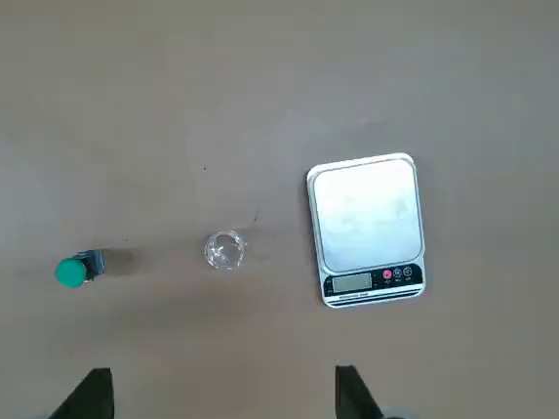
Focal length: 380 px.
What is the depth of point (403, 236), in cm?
51.1
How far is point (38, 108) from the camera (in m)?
0.53
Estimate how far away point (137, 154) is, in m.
0.54
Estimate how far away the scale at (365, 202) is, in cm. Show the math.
True span ≈ 20.2 cm
Edge pixels: (358, 159), (377, 301)
Span in the image = √((377 − 358)² + (301 − 159)²) = 143 px
Distance = focal length × true span ÷ span in the image = 380 × 20.2 ÷ 143 = 53.7 cm
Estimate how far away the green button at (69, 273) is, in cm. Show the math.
True span ≈ 4.1 cm
Edge pixels: (55, 273), (86, 273)
Span in the image = 86 − 55 = 31 px
Distance = focal length × true span ÷ span in the image = 380 × 4.1 ÷ 31 = 50.3 cm
